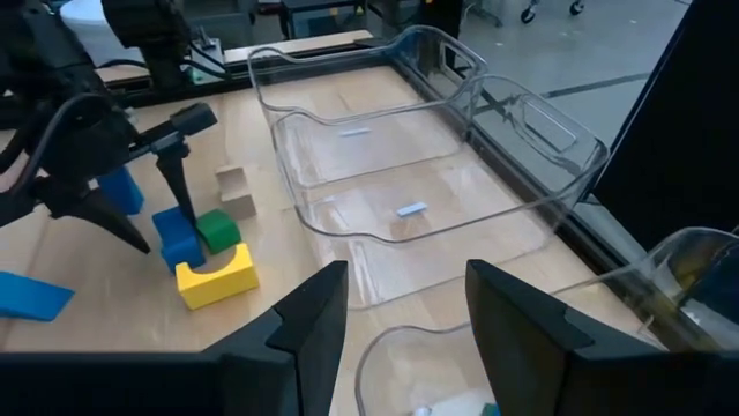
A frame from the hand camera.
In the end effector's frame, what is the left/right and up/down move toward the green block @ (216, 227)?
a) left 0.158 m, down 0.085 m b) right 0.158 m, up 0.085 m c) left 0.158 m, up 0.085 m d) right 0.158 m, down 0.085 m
a
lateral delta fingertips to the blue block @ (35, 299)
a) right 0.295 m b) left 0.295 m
b
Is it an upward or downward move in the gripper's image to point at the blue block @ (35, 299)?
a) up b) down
b
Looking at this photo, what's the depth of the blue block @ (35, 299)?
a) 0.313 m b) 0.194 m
a
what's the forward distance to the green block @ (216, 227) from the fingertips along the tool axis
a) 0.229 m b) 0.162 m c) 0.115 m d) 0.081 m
a
